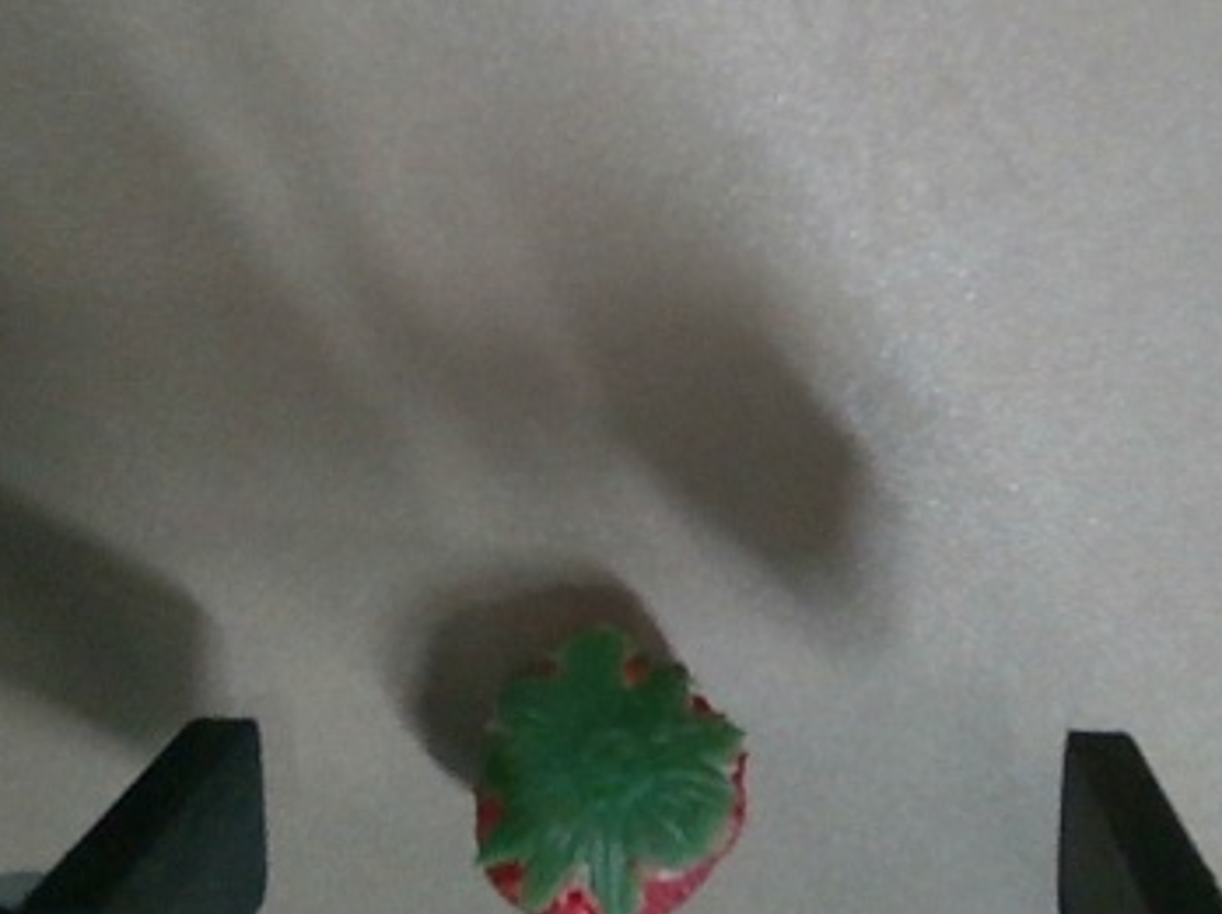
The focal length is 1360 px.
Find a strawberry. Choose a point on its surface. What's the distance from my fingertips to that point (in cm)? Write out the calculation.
Where the fingertips would meet: pixel (664, 808), depth ≈ 16.4 cm
Strawberry: pixel (611, 796), depth ≈ 14.5 cm
Ahead = object depth - fingertip depth = 14.5 - 16.4 = -1.9 cm
Right of the fingertips ≈ -0.5 cm
Down from the fingertips ≈ -0.8 cm
Distance = sqrt(ahead^2 + right^2 + down^2) = sqrt((-1.9)^2 + (-0.5)^2 + (-0.8)^2) = 2.1 cm
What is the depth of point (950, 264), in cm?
16.1
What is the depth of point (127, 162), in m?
0.135
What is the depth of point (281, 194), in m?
0.140
